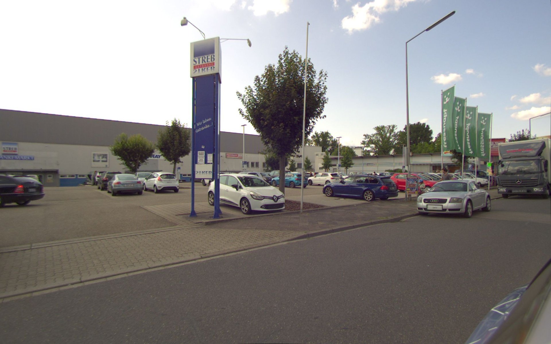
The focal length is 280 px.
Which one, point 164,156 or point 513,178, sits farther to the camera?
point 164,156

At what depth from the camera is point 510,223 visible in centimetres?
861

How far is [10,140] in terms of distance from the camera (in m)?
47.6

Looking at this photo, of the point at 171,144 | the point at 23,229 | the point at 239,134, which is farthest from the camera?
the point at 239,134

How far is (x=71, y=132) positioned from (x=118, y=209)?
52.5m

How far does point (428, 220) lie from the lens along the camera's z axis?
9.58 meters

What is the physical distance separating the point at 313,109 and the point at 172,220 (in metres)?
7.83

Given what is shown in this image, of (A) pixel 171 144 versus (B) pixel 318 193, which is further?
(A) pixel 171 144

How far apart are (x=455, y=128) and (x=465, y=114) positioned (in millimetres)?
3692

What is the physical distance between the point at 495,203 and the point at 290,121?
11232 millimetres

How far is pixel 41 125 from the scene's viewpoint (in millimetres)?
50123

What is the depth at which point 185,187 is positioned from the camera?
90.3 feet

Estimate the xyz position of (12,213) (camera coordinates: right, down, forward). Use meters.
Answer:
(-9.27, 1.56, 10.18)

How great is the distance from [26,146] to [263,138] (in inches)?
2137

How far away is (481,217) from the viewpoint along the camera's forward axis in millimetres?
10117

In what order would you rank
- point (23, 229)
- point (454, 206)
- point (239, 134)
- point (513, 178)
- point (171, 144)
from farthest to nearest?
1. point (239, 134)
2. point (171, 144)
3. point (513, 178)
4. point (454, 206)
5. point (23, 229)

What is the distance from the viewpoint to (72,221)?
885cm

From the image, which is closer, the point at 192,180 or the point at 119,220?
the point at 119,220

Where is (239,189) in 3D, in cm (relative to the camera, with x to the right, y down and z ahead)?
(-127, 79, 1127)

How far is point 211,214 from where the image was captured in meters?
10.6

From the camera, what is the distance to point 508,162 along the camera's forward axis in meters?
19.1

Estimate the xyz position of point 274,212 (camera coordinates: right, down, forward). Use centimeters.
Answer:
(11, 156, 1043)

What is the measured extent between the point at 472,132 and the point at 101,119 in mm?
59631
